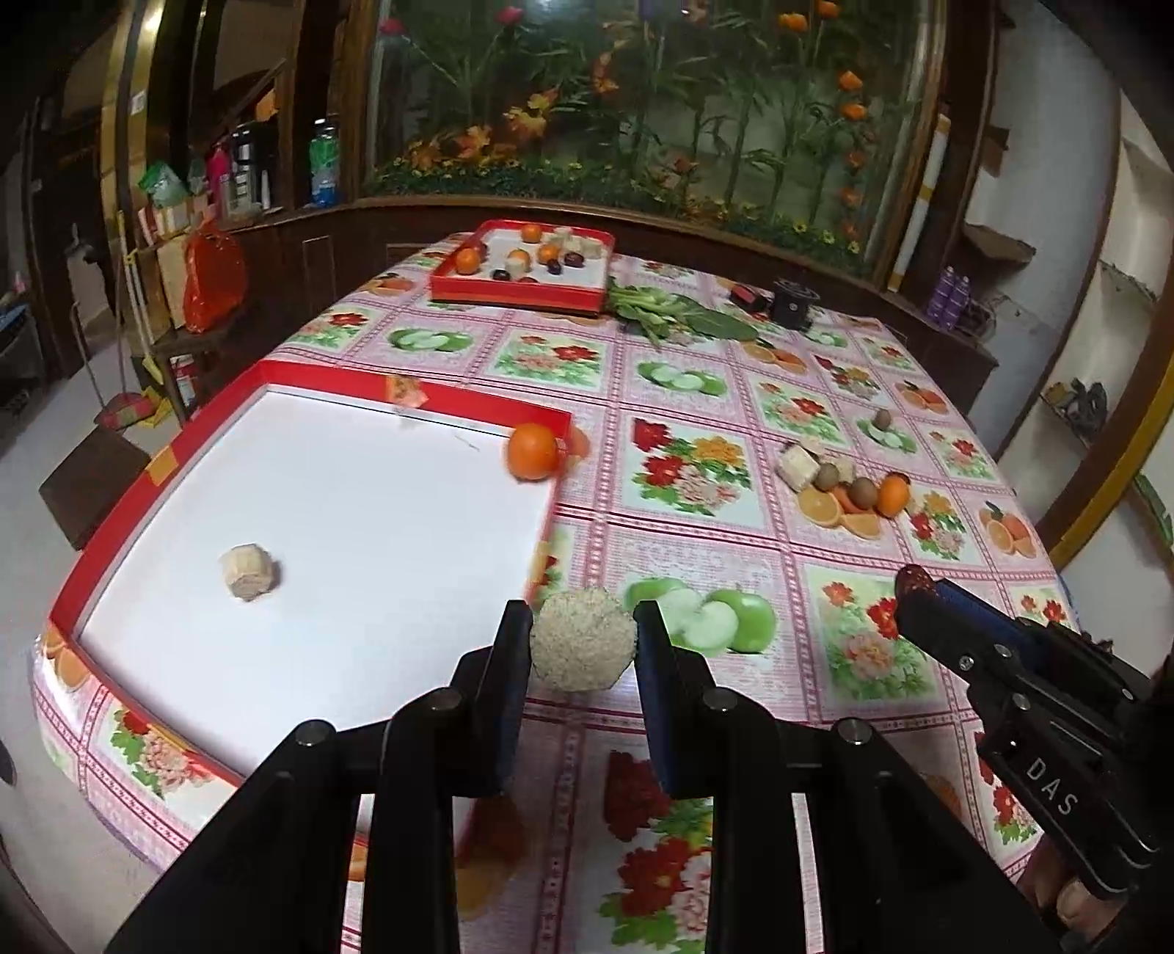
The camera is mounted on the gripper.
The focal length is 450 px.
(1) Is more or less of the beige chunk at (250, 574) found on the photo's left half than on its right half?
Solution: more
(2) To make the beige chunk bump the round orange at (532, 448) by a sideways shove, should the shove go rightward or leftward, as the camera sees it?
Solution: rightward
